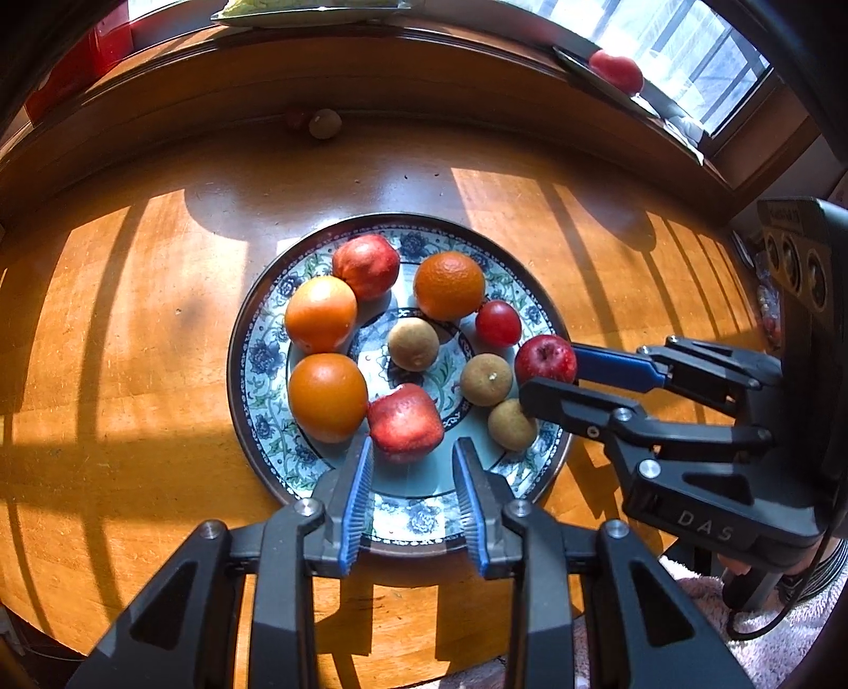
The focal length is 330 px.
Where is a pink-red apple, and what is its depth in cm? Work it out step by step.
Pixel: (405, 424)
Endpoints: (388, 395), (423, 457)
Apparent span = sqrt((423 - 388)**2 + (457 - 395)**2) = 71 px
Physical span ~ 2.8 cm
Depth = focal length * physical span / apparent span = 330 * 2.8 / 71 = 13.0 cm
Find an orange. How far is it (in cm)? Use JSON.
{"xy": [327, 398], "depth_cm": 12.0}
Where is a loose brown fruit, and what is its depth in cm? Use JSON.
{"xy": [325, 122], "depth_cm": 20.0}
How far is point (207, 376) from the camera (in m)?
0.14
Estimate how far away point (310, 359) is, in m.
0.13
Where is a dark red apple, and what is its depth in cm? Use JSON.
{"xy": [546, 359], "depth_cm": 13.5}
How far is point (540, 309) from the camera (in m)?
0.18
